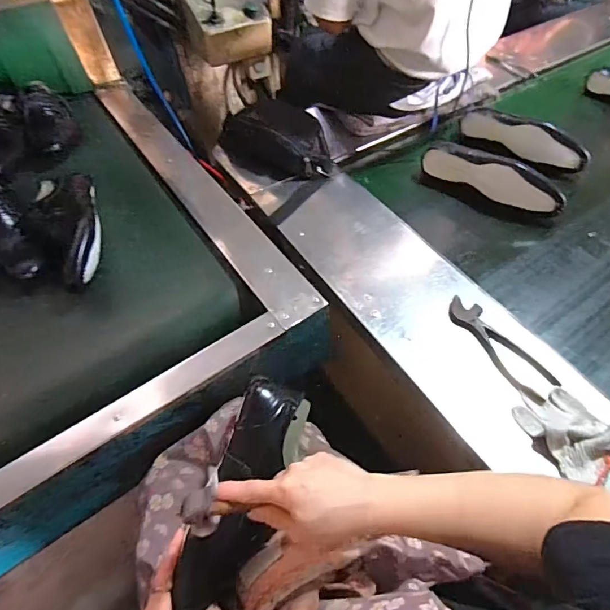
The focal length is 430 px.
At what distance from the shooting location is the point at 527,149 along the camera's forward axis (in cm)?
93.7

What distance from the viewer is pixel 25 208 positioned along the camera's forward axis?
0.842 metres

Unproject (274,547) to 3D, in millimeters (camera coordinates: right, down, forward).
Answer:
(-30, 277, 528)

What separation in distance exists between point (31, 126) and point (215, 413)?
2.808 ft

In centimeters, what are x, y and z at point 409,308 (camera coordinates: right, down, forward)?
(17.6, 0.4, 69.9)

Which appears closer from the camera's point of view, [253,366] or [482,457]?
[482,457]

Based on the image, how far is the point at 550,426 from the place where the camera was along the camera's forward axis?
0.543 metres

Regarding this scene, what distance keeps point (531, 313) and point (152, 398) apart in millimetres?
609

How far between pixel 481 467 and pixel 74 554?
3.877 ft

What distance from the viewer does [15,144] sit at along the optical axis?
3.383 feet

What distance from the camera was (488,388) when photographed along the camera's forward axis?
60.4 cm

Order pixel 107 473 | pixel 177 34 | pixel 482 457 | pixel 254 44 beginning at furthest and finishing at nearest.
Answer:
pixel 177 34
pixel 254 44
pixel 107 473
pixel 482 457

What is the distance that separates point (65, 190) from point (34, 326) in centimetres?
25.6

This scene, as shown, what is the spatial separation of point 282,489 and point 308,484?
2.6cm

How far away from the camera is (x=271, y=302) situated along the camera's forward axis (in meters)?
0.698

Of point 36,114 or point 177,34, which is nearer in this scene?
point 36,114

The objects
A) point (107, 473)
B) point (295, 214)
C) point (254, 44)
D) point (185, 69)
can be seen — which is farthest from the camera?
point (185, 69)

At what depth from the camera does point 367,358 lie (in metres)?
0.691

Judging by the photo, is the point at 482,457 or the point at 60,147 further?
the point at 60,147

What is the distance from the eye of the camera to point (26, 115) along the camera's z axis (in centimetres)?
104.1

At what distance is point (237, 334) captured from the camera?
68.0 centimetres

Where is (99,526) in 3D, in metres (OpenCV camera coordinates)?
(-0.536, 0.582, 1.269)

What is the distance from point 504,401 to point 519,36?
2118 millimetres
